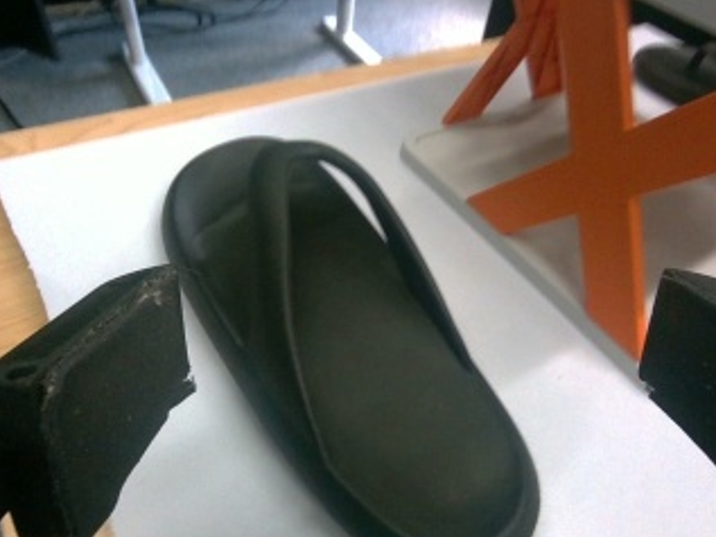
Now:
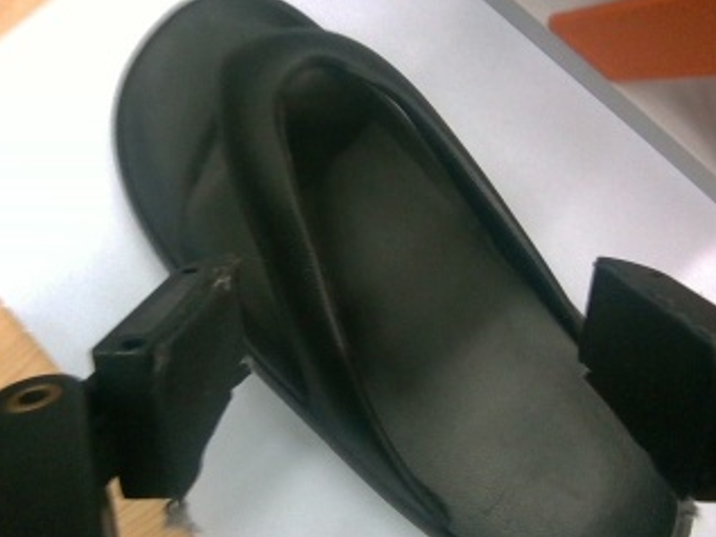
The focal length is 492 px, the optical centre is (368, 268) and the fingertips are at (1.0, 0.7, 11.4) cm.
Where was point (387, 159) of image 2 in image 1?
[350, 237]
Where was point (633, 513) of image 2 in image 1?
[492, 495]
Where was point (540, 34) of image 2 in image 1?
[462, 207]
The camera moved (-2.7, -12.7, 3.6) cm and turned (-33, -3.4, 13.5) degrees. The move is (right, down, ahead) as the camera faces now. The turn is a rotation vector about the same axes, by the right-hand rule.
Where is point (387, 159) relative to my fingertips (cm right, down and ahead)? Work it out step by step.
In image 1: (350, 237)
Lens distortion: small
With the camera's turn undone = (350, 237) rotated by (33, 3.4, -13.5) degrees = (331, -91)
Shift in y = -91 − 159 = -250 px
Pixels from centre = -91 − 268 = -359 px
Depth = (focal length × move down − pixels from centre × move ahead) ÷ shift = (492 × (-12.7) − (-359) × 3.6) ÷ (-250) = (-6248.4 − (-1292.4)) ÷ (-250) = -4956 ÷ (-250) = 19.8 cm
Right of the camera = (x − centre x) × depth ÷ focal length = (387 − 368) × 19.8 ÷ 492 = 0.8 cm
Down from the camera = (y − centre y) × depth ÷ focal length = (159 − 268) × 19.8 ÷ 492 = -4.4 cm
Offset = (right, down, depth) − fingertips = (0.8, -4.4, 19.8) − (1.0, 0.7, 11.4) = (-0.2, -5.1, 8.4) cm
Is that point where the fingertips would close? no
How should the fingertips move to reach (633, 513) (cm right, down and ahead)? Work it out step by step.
In image 1: (492, 495)
Lens distortion: small
With the camera's turn undone = (492, 495) rotated by (33, 3.4, -13.5) degrees = (529, 164)
Shift in y = 164 − 513 = -349 px
Pixels from centre = 164 − 268 = -104 px
Depth = (focal length × move down − pixels from centre × move ahead) ÷ shift = (492 × (-12.7) − (-104) × 3.6) ÷ (-349) = (-6248.4 − (-374.4)) ÷ (-349) = -5874 ÷ (-349) = 16.8 cm
Right of the camera ≈ 9.2 cm
Down from the camera ≈ 8.5 cm
Offset = (right, down, depth) − fingertips = (9.2, 8.5, 16.8) − (1.0, 0.7, 11.4) = (8.2, 7.8, 5.4) cm
Is that point where the fingertips would close? no
